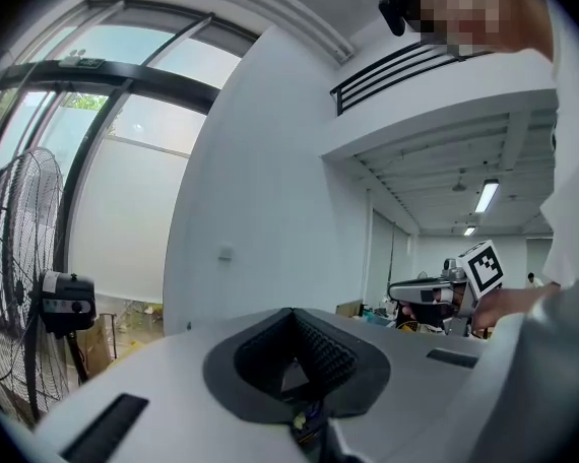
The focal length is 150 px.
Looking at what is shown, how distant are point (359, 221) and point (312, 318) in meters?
2.133

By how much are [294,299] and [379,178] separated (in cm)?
227.1

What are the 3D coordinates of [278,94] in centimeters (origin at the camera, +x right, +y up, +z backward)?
(-11.9, 135.2, -122.8)

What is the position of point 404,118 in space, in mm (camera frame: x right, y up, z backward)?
(889, 897, -859)

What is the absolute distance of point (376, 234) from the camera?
2.711 meters

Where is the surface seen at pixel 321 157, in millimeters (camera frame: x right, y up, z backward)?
(341, 802, -1551)

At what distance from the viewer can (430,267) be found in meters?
3.856

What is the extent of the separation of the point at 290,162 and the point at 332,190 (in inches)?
23.95

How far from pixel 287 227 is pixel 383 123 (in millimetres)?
1227

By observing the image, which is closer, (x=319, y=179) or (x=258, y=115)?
(x=258, y=115)

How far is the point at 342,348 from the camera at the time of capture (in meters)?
0.060

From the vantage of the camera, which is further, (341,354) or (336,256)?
(336,256)

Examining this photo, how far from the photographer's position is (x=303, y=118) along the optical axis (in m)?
1.407

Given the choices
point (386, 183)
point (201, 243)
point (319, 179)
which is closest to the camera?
point (201, 243)

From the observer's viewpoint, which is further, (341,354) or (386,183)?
(386,183)

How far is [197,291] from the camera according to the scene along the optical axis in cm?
85.7

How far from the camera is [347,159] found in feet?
5.826

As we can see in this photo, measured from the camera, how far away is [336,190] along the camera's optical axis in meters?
1.691

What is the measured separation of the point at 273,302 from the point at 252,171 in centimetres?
103.4

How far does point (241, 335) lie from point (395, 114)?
1.601 m

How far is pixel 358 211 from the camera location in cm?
197.7

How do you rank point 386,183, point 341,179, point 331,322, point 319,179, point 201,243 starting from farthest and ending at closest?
1. point 386,183
2. point 341,179
3. point 319,179
4. point 201,243
5. point 331,322

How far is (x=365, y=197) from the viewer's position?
7.006 feet
